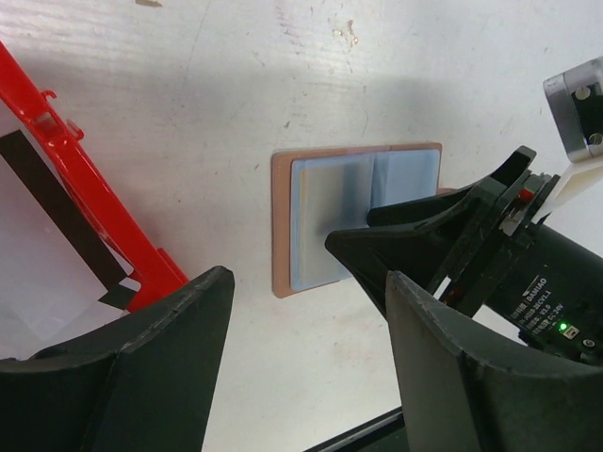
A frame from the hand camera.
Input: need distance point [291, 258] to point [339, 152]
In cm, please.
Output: 8 centimetres
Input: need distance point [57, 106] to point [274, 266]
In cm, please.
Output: 16 centimetres
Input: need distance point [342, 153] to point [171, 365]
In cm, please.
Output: 23 centimetres
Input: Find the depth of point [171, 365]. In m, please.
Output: 0.09 metres
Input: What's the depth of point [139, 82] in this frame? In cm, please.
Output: 22 centimetres
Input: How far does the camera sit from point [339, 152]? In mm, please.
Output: 293 millimetres
